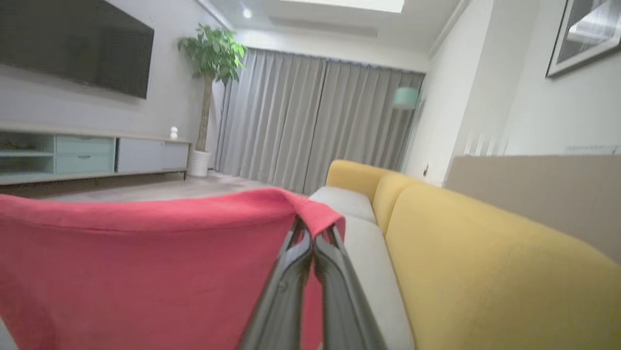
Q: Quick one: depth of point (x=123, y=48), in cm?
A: Point (x=123, y=48) sits about 209 centimeters away.
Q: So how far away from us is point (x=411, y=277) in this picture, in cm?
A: That's 81 centimeters.
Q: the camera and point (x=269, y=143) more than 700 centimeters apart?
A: No.
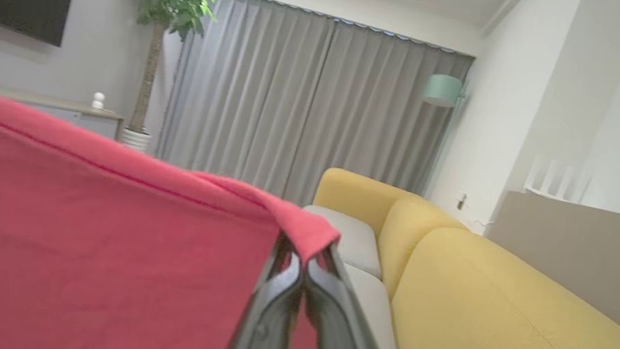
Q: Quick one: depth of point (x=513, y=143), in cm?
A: Point (x=513, y=143) sits about 162 centimeters away.
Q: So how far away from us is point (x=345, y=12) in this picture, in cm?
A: That's 343 centimeters.
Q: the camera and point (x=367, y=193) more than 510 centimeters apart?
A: No.
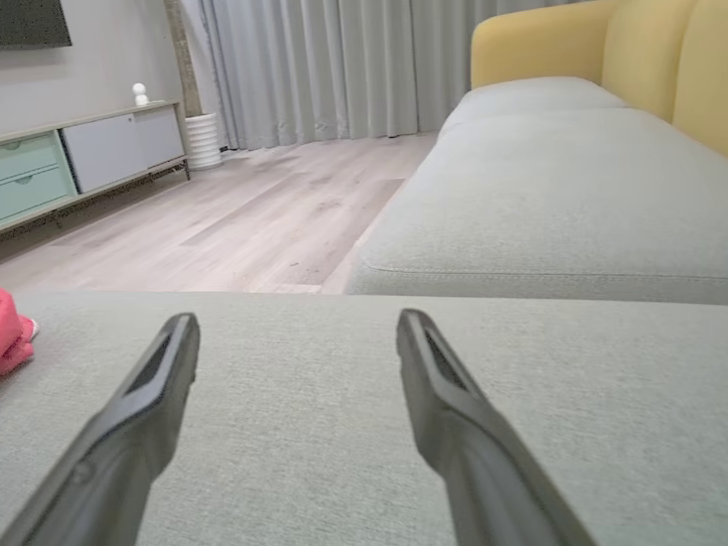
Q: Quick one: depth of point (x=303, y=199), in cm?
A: Point (x=303, y=199) sits about 229 centimeters away.
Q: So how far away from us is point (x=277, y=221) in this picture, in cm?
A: That's 200 centimeters.
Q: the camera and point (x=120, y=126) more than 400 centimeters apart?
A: No.
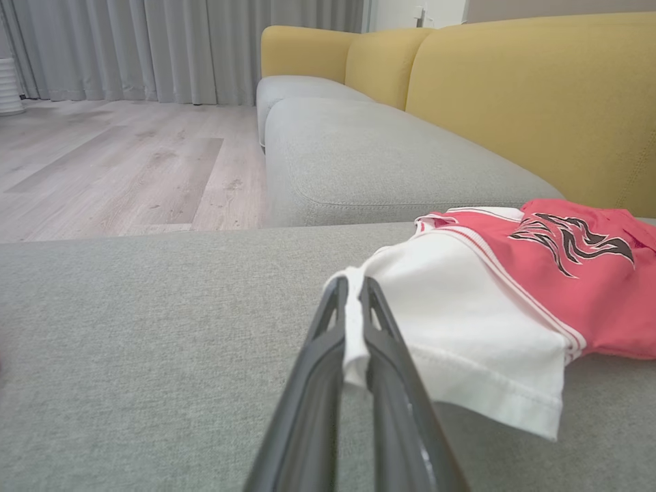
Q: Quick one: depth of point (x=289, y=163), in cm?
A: Point (x=289, y=163) sits about 69 centimeters away.
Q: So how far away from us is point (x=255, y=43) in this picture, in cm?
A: That's 308 centimeters.
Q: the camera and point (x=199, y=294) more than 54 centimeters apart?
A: No.
